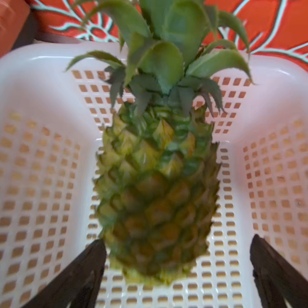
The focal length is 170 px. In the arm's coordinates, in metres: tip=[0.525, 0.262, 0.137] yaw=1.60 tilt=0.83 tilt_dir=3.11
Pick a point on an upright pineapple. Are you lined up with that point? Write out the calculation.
Upright pineapple: pixel (156, 186)
Going straight down, the gripper lands at: (179, 246)
Error right in the image ≈ -0.013 m
Error up in the image ≈ 0.029 m
Image right, in the arm's axes = (cos(yaw), sin(yaw)) = (cos(1.60), sin(1.60)) = (-0.029, 1.000)
Image up, in the arm's axes = (-sin(yaw), cos(yaw)) = (-1.000, -0.029)
Move = error right × image right + error up × image up = -0.013 × (-0.029, 1.000) + 0.029 × (-1.000, -0.029) = (-0.029, -0.014) m
Target = tip + move = (0.525, 0.262) + (-0.029, -0.014) = (0.496, 0.248) m
Length of the move = √((-0.029)² + (-0.014)²) = 0.032 m
Lined up (within 0.02 m)? 0.032 ≥ 0.02, so no
